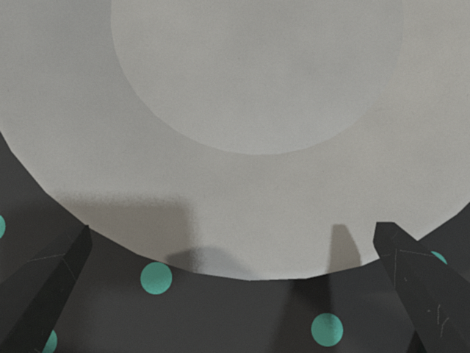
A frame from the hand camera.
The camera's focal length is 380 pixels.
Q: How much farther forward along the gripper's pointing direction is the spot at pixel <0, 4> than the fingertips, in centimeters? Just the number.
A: 6.6
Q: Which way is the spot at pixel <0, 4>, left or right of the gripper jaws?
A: left
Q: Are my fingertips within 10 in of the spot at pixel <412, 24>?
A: yes
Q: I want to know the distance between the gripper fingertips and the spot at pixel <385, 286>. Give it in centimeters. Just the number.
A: 7.6
